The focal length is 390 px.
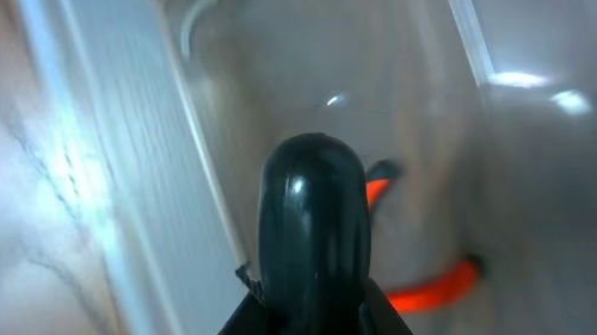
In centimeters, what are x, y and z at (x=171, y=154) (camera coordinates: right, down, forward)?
(-7.1, -0.7, 21.8)

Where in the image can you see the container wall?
(110,160)

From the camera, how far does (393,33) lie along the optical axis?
0.694 ft

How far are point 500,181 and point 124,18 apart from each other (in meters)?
0.228

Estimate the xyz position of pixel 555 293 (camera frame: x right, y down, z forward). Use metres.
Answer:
(0.148, 0.073, 0.216)

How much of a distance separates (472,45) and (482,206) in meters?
0.090

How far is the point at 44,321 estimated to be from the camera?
0.738 feet

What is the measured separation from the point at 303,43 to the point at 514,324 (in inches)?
7.87

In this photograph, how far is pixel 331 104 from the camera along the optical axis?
214 millimetres

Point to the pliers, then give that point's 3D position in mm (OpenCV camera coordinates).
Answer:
(438, 287), at (80, 69, 218)

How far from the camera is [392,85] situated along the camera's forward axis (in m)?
0.213

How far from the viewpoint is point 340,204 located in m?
0.076

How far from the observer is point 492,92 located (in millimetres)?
212

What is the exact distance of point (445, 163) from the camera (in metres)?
0.214

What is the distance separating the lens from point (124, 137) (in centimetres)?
21.8

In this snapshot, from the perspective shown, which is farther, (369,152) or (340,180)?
(369,152)

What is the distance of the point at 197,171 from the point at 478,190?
158 mm

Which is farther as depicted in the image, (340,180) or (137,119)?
(137,119)

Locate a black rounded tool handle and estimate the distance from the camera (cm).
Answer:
(313, 224), 7.4 cm
